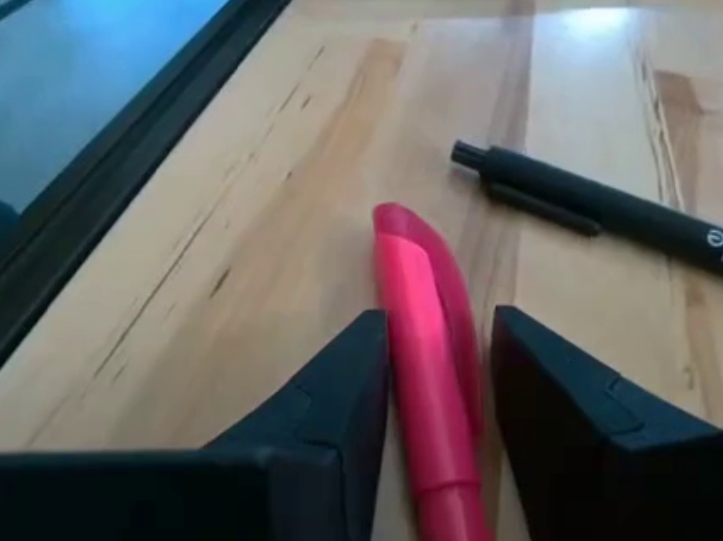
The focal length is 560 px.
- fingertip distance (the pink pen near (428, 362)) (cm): 1.3
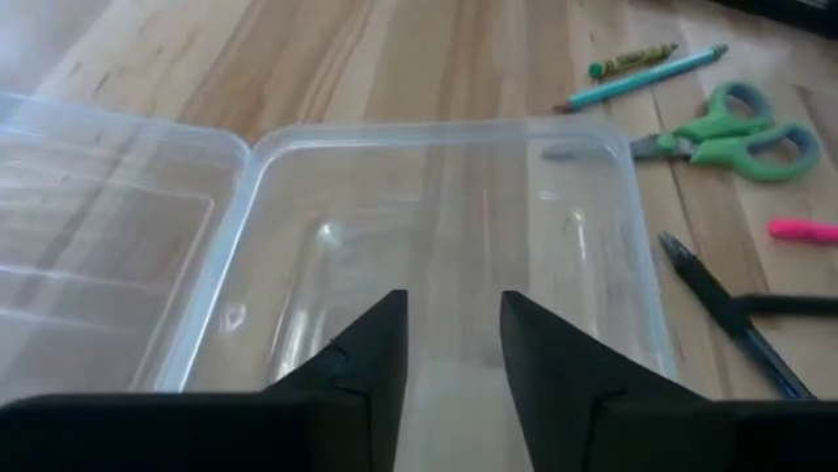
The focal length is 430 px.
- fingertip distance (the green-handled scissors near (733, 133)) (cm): 25.5
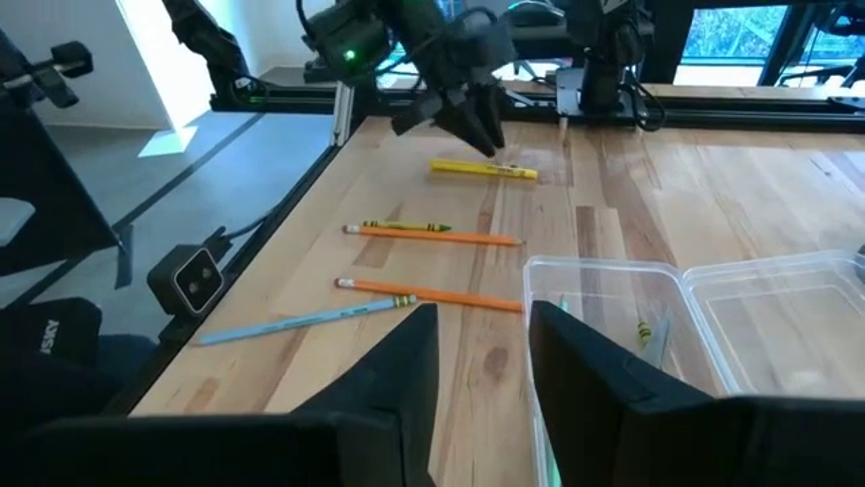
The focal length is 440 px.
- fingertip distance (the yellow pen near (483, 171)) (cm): 45.0
